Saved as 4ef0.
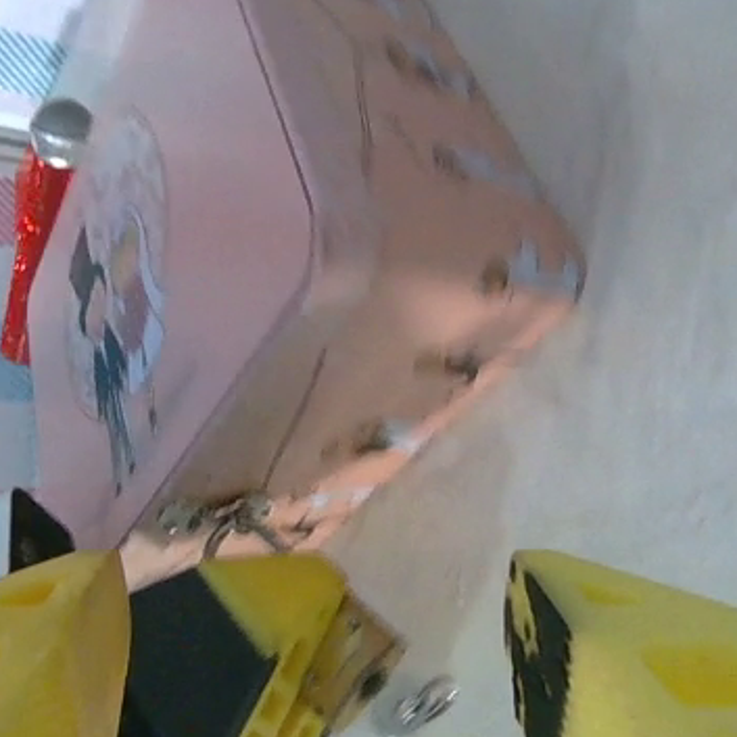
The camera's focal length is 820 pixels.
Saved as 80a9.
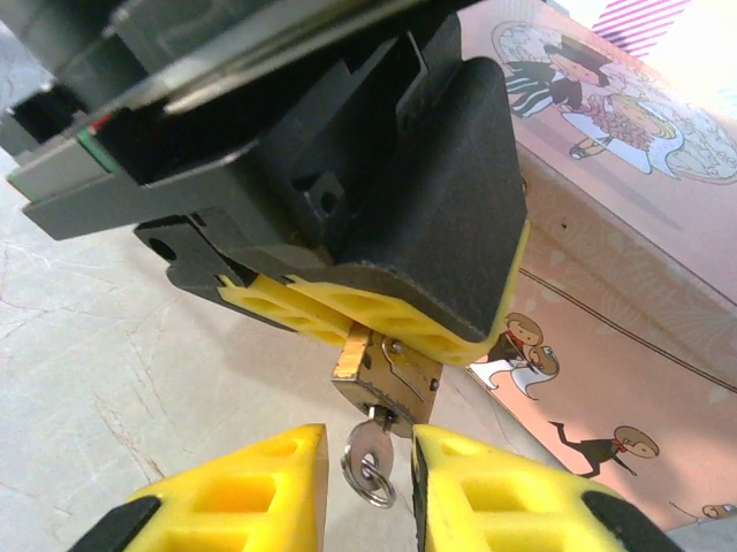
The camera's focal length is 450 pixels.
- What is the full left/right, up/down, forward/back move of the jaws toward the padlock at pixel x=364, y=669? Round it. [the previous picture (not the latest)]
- 1 centimeter to the right, 11 centimeters down and 8 centimeters forward
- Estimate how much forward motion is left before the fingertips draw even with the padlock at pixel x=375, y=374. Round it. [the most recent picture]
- 1 centimeter
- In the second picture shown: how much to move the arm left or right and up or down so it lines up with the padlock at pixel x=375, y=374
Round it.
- 0 centimeters to the right and 1 centimeter up
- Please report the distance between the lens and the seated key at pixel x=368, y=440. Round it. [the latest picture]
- 10 centimeters
